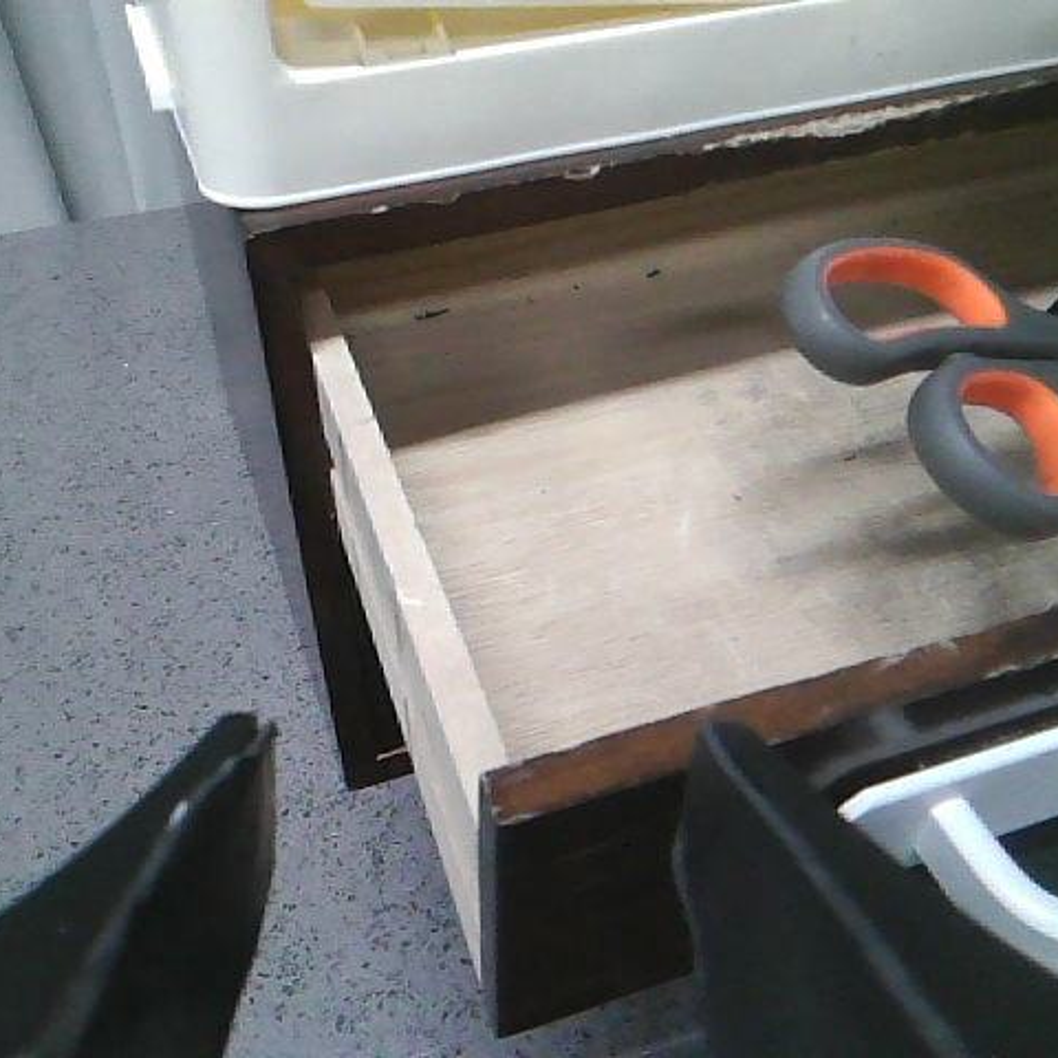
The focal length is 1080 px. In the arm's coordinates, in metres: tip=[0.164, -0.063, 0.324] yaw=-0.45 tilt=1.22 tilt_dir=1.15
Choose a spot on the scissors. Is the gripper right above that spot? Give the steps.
Scissors: at (1041, 364)
Spot straight below the gripper: below the image
Gap right in the image ≈ 0.129 m
Gap up in the image ≈ 0.144 m
Image right, in the arm's axes = (cos(yaw), sin(yaw)) = (cos(-0.45), sin(-0.45)) = (0.900, -0.435)
Image up, in the arm's axes = (-sin(yaw), cos(yaw)) = (0.435, 0.900)
Move = gap right · image right + gap up · image up = 0.129 · (0.900, -0.435) + 0.144 · (0.435, 0.900) = (0.179, 0.073) m
New position = tip + move = (0.164, -0.063) + (0.179, 0.073) = (0.343, 0.010) m
Length of the move = √(0.179² + 0.073²) = 0.193 m
Lined up (within 0.02 m)? 0.193 ≥ 0.02, so no
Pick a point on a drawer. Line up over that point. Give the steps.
Drawer: at (616, 527)
Spot straight below the gripper: below the image
Gap right in the image ≈ 0.034 m
Gap up in the image ≈ 0.155 m
Image right, in the arm's axes = (cos(yaw), sin(yaw)) = (cos(-0.45), sin(-0.45)) = (0.900, -0.435)
Image up, in the arm's axes = (-sin(yaw), cos(yaw)) = (0.435, 0.900)
Move = gap right · image right + gap up · image up = 0.034 · (0.900, -0.435) + 0.155 · (0.435, 0.900) = (0.098, 0.125) m
New position = tip + move = (0.164, -0.063) + (0.098, 0.125) = (0.262, 0.062) m
Length of the move = √(0.098² + 0.125²) = 0.159 m
Lined up before moving (within 0.02 m)? 0.159 ≥ 0.02, so no
